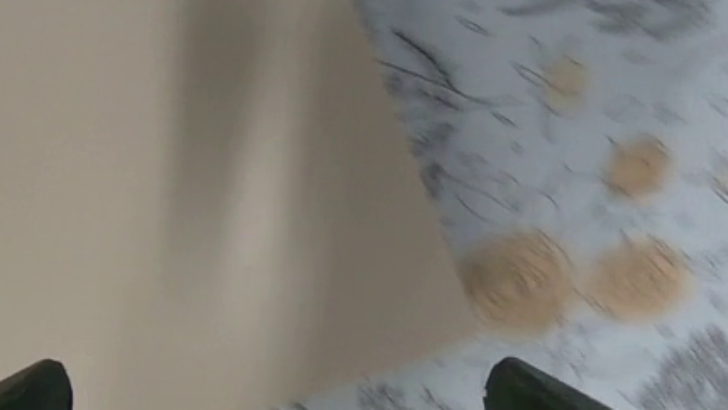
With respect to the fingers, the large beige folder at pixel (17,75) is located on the left.
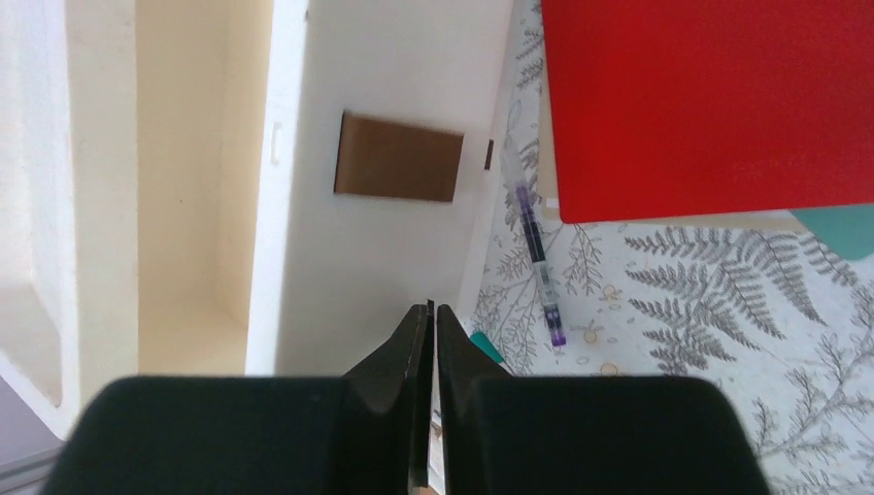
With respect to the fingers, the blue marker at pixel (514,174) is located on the right.
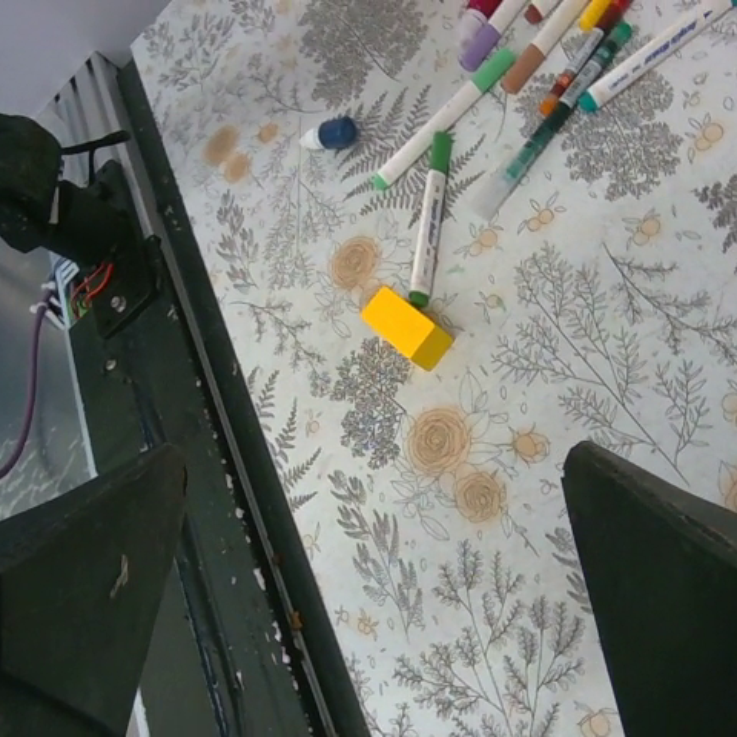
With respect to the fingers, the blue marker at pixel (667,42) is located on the right.
